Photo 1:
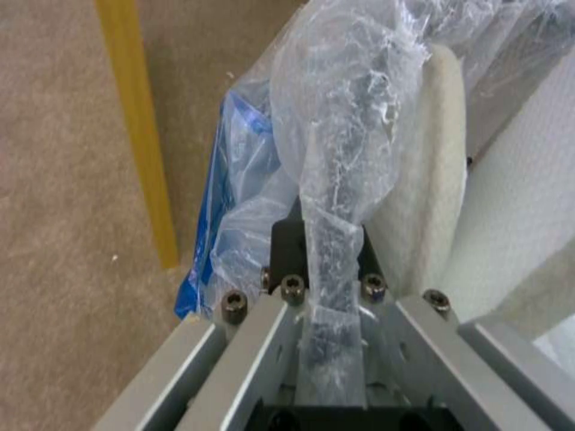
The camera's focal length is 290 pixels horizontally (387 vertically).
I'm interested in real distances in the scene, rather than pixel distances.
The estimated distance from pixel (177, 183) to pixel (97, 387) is 230 mm.
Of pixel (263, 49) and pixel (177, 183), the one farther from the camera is pixel (263, 49).
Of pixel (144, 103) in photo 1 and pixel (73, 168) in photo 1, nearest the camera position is pixel (144, 103) in photo 1.
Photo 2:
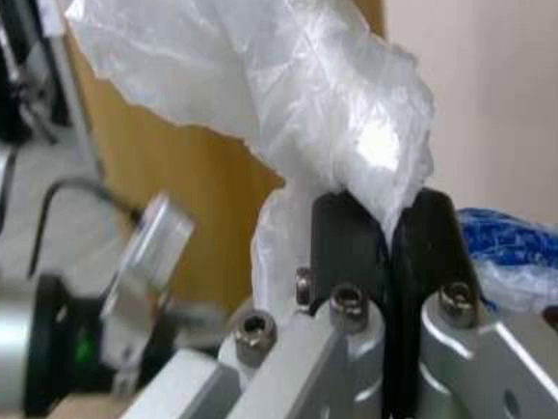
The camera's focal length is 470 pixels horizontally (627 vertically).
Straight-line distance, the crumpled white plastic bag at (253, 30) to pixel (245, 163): 311 mm.
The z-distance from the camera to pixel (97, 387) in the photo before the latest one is 322 mm.
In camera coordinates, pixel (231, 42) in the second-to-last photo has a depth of 643 mm.
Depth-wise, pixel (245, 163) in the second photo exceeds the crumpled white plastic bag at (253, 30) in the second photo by 310 mm.
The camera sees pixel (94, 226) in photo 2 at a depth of 1484 mm.
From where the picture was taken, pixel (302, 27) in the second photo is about 119 mm away.
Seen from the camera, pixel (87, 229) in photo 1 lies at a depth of 399 mm.
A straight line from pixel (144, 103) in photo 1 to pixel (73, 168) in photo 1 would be 294 mm long.
